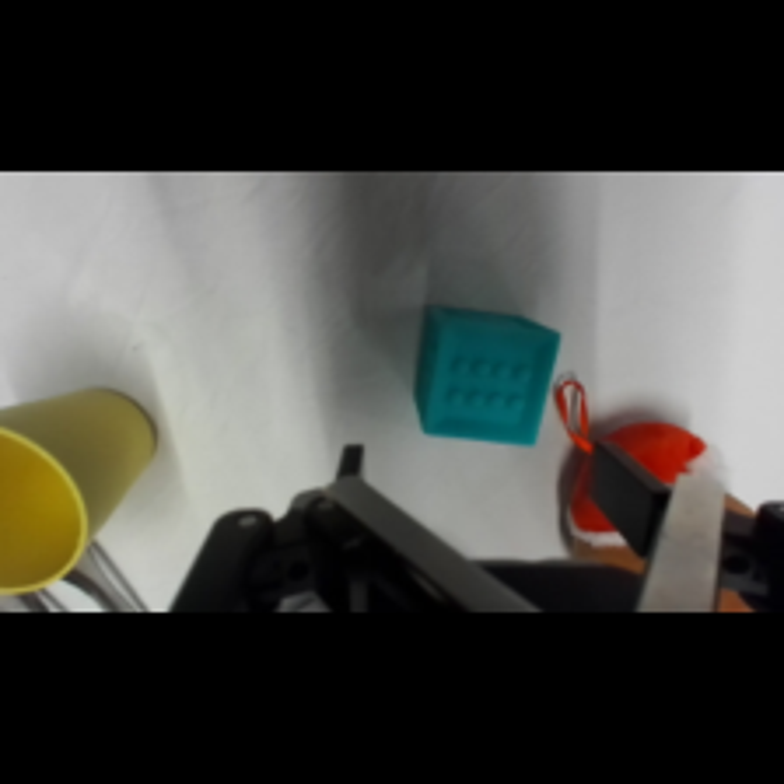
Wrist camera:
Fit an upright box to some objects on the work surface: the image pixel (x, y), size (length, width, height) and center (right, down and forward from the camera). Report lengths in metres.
1. teal cube: [484, 376]; [0.059, 0.058, 0.050]; [0.043, -0.011, 0.216] m

